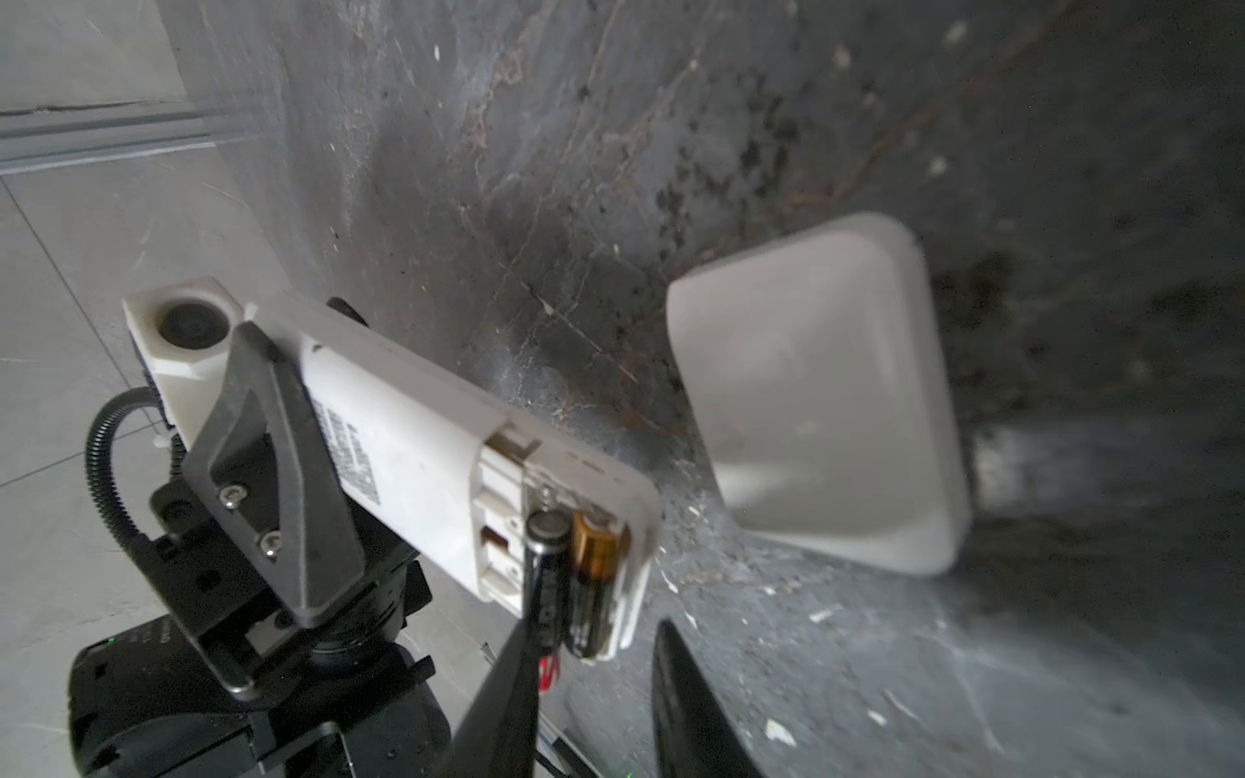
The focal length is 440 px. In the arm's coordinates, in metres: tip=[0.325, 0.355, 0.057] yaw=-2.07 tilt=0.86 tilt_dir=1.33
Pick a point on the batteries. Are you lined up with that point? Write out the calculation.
Batteries: at (592, 579)
Going straight down, the gripper lands at: (594, 636)
Offset right in the image ≈ -0.001 m
Offset up in the image ≈ 0.019 m
Image right, in the arm's axes = (cos(yaw), sin(yaw)) = (cos(-2.07), sin(-2.07)) = (-0.479, -0.878)
Image up, in the arm's axes = (-sin(yaw), cos(yaw)) = (0.878, -0.479)
Move = offset right * image right + offset up * image up = -0.001 * (-0.479, -0.878) + 0.019 * (0.878, -0.479) = (0.017, -0.008) m
Goal = tip + move = (0.325, 0.355) + (0.017, -0.008) = (0.342, 0.347) m
Distance to move = sqrt(0.017^2 + (-0.008)^2) = 0.019 m
Lined up (within 0.02 m)? 0.019 < 0.02, so yes
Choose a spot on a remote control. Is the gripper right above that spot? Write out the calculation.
Remote control: at (404, 432)
Going straight down, the gripper lands at: (594, 636)
Offset right in the image ≈ -0.047 m
Offset up in the image ≈ 0.032 m
Image right, in the arm's axes = (cos(yaw), sin(yaw)) = (cos(-2.07), sin(-2.07)) = (-0.479, -0.878)
Image up, in the arm's axes = (-sin(yaw), cos(yaw)) = (0.878, -0.479)
Move = offset right * image right + offset up * image up = -0.047 * (-0.479, -0.878) + 0.032 * (0.878, -0.479) = (0.051, 0.026) m
Goal = tip + move = (0.325, 0.355) + (0.051, 0.026) = (0.376, 0.381) m
Distance to move = sqrt(0.051^2 + 0.026^2) = 0.057 m
Lined up (within 0.02 m)? 0.057 >= 0.02, so no
